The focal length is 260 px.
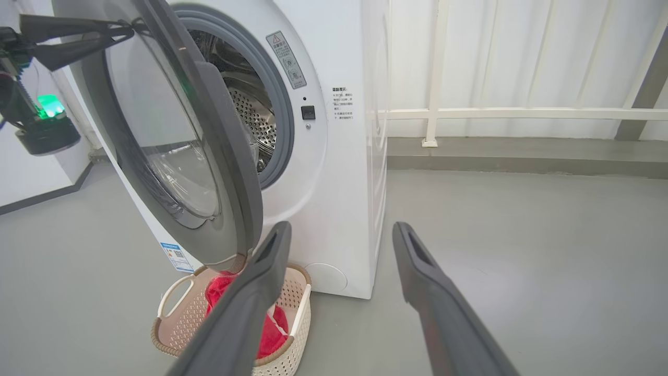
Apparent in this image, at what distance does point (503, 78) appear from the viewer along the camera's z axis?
1.09m

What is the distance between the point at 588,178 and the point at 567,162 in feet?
0.34

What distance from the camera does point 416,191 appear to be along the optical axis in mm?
1049

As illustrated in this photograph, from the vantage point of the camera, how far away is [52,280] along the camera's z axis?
0.79 m

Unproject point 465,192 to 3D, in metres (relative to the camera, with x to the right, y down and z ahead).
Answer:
(0.520, 0.026, 0.990)

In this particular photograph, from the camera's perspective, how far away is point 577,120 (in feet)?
3.72

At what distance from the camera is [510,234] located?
768 mm

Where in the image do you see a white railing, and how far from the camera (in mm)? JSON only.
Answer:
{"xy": [522, 113], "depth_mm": 1065}

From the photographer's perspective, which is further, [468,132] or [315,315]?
[468,132]

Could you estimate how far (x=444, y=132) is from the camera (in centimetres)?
130.8

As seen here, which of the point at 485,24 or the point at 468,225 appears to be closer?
the point at 468,225

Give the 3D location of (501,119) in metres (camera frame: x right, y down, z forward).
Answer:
(0.816, -0.321, 1.212)

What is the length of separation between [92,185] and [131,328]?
3.964 ft

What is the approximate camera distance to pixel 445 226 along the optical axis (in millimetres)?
838

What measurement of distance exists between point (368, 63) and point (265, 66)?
157mm

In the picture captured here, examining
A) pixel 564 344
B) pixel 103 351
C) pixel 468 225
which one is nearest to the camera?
pixel 564 344

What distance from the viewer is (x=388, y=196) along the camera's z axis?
1.05 metres

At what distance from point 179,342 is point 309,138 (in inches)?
18.80

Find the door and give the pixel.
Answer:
(229, 172)
